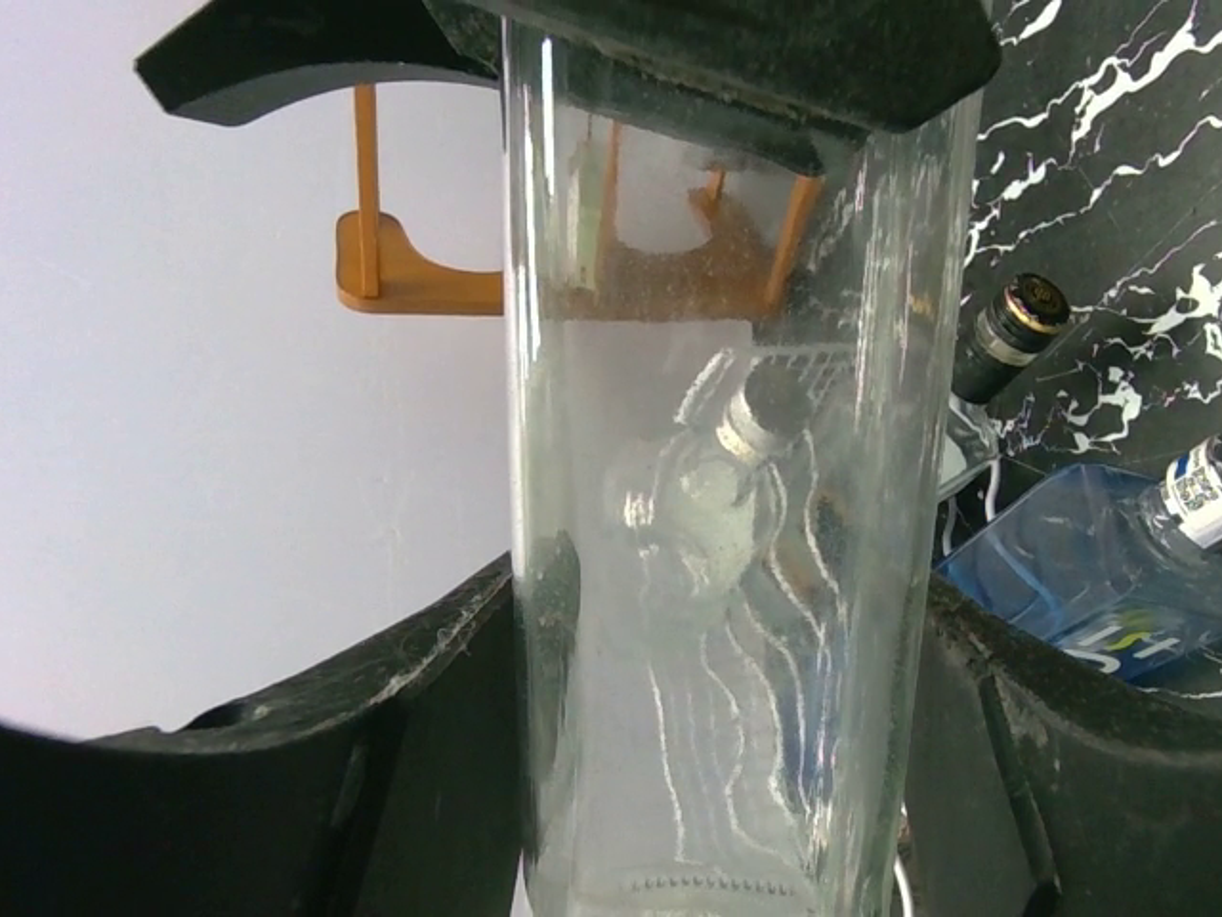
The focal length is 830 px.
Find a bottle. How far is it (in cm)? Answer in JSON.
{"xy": [1100, 564], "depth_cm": 27.4}
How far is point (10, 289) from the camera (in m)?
0.563
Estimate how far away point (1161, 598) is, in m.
0.264
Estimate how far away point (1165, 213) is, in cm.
32.2
